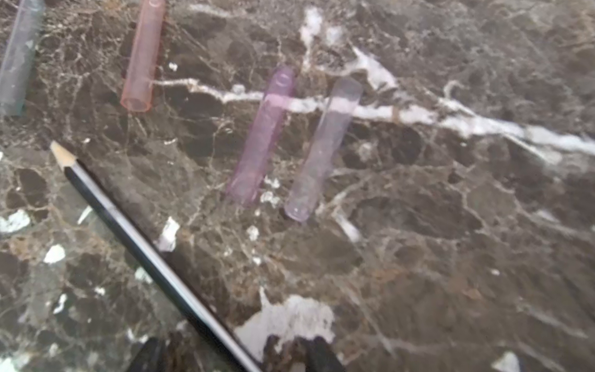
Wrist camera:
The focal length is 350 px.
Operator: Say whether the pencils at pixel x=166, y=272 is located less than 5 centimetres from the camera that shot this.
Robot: No.
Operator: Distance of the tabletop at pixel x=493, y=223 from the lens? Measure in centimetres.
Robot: 12.6 centimetres.
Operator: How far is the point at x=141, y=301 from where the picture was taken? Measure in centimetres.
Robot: 10.3 centimetres.
